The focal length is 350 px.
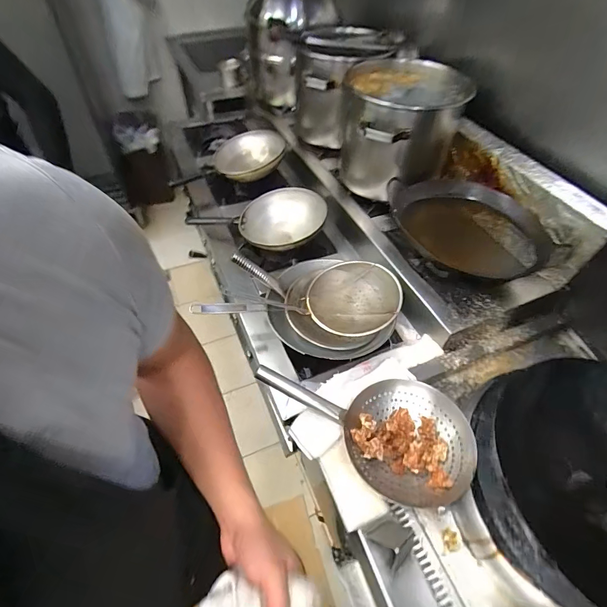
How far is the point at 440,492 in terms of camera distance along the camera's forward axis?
63.2cm

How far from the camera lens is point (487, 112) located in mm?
1086

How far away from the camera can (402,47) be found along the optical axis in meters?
1.099

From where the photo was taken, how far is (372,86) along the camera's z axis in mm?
1054

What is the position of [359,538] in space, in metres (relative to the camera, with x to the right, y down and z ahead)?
(0.094, 0.396, 0.587)

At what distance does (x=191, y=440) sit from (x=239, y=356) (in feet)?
3.140

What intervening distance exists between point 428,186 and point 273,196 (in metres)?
0.484

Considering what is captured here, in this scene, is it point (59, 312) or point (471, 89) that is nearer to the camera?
point (59, 312)

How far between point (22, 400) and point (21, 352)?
0.026 metres

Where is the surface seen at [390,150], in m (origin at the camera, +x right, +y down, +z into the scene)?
(0.255, -0.448, 1.025)

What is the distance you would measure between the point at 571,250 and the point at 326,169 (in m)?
0.756

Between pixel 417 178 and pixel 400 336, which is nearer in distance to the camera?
pixel 400 336

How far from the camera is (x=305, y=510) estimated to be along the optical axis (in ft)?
4.087

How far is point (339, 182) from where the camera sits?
1.158 m

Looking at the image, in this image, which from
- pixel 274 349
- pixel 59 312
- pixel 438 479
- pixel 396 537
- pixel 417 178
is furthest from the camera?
pixel 417 178

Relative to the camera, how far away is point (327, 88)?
106.8cm

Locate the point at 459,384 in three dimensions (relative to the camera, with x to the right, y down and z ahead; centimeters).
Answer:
(37.9, 19.7, 84.6)

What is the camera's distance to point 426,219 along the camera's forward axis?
45.56 inches

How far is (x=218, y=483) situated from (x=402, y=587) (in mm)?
373

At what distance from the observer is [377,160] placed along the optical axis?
3.575 ft

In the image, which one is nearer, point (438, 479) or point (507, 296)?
point (438, 479)

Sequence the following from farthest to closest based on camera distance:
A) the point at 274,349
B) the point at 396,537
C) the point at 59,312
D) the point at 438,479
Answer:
the point at 274,349
the point at 438,479
the point at 396,537
the point at 59,312

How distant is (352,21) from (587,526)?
164.9 cm
